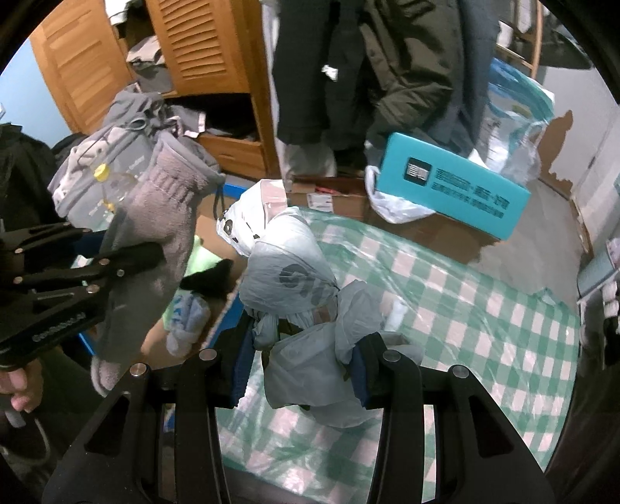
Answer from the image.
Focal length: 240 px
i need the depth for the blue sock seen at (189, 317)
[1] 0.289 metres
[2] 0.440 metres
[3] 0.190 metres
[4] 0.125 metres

1

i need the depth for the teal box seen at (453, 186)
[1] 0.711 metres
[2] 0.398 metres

2

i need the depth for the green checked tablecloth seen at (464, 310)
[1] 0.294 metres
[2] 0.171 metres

1

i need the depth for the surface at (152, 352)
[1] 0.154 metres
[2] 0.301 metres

2

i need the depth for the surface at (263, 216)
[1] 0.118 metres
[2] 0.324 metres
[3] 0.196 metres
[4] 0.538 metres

1

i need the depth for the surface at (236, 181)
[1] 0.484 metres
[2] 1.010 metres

2

